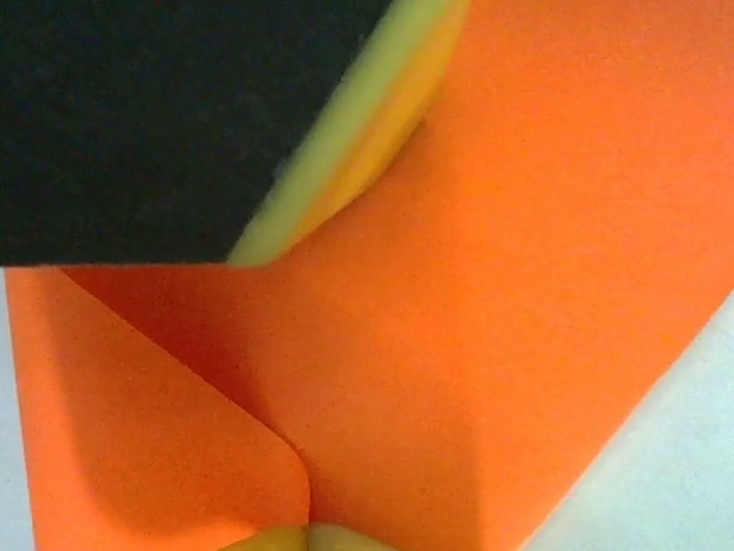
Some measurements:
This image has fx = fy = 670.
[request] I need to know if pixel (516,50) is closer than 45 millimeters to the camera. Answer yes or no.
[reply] no
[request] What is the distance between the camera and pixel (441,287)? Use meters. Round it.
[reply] 0.09 meters
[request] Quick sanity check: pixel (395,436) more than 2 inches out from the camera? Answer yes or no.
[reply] yes
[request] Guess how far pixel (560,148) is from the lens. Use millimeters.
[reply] 91 millimeters
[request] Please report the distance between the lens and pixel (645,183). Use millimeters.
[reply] 88 millimeters
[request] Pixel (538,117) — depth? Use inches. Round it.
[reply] 4 inches
